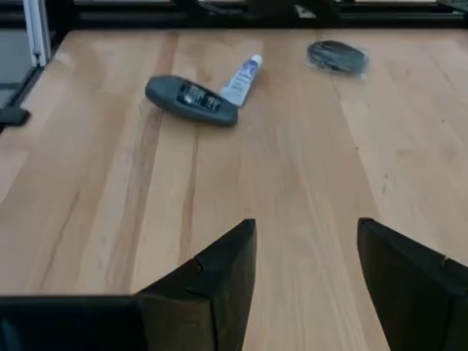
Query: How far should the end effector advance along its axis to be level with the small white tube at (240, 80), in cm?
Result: Approximately 35.8 cm
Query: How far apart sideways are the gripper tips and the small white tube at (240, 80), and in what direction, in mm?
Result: Left 60 mm
